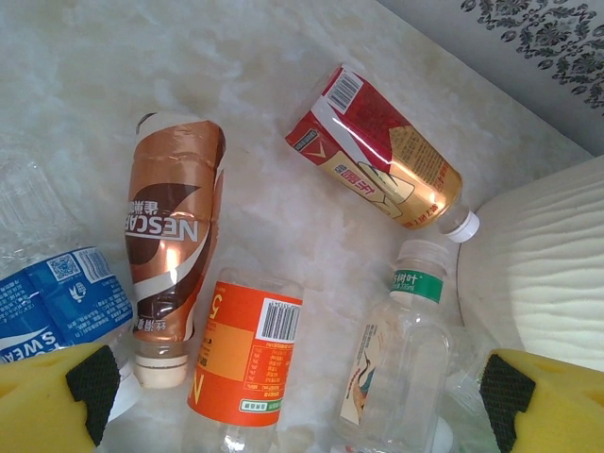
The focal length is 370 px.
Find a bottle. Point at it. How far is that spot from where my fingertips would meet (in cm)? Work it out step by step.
Where the fingertips would meet: pixel (298, 365), depth ~ 9.4 cm
Bottle: pixel (236, 396), depth ~ 20.7 cm
Forward = object depth - fingertip depth = 20.7 - 9.4 = 11.3 cm
Right of the fingertips ~ -3.4 cm
Down from the fingertips ~ 5.9 cm
Distance = sqrt(forward**2 + right**2 + down**2) = sqrt(11.3**2 + (-3.4)**2 + 5.9**2) = 13.2 cm
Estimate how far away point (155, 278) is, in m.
0.21
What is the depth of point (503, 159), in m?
0.42
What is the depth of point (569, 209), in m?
0.27
